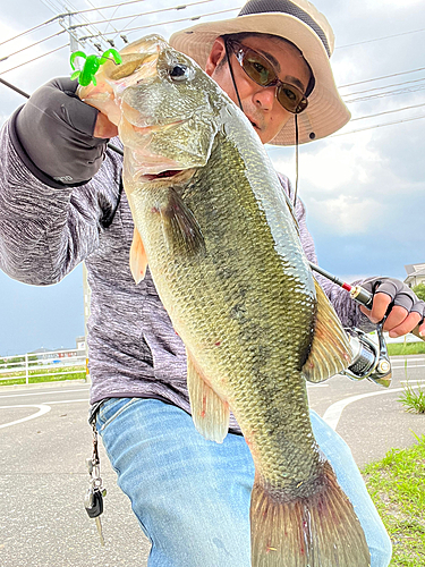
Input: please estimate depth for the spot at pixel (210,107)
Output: 0.746 metres.
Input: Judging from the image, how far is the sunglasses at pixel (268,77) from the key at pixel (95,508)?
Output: 0.625 metres.
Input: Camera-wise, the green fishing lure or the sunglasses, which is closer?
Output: The green fishing lure.
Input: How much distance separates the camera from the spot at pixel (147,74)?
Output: 0.731 metres.
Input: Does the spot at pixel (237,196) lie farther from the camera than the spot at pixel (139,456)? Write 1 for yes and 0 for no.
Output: 0
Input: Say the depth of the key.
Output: 0.971 metres.
